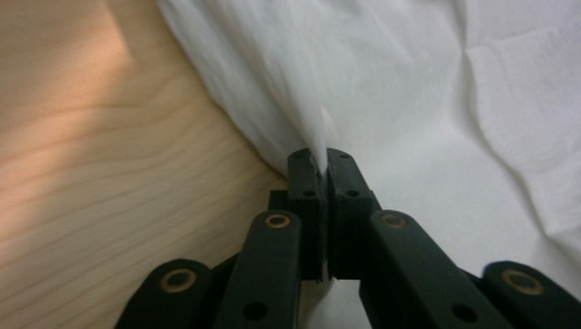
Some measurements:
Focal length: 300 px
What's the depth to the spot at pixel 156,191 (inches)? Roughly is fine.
5

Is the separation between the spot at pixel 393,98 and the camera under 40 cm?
Yes.

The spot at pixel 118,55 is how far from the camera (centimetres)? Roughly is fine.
14

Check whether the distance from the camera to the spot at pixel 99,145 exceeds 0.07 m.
Yes.

